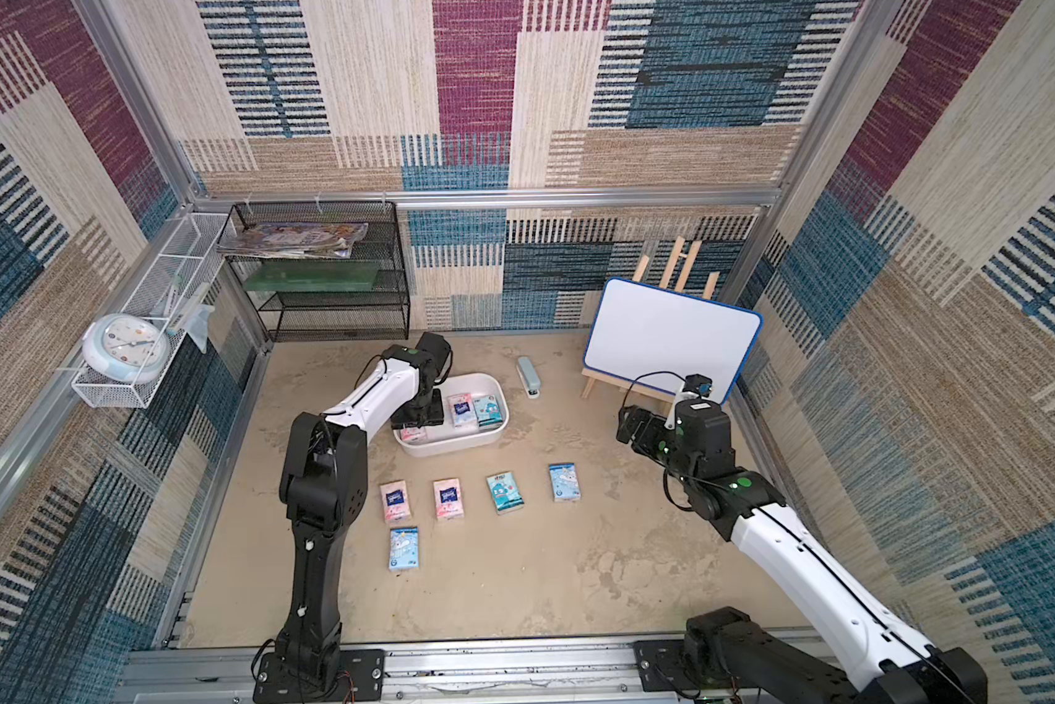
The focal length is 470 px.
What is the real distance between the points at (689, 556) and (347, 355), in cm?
87.9
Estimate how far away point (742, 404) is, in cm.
113.5
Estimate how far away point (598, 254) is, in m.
1.103
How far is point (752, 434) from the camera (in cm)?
108.5
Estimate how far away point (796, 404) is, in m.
0.962
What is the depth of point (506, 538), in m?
0.897
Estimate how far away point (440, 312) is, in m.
1.216
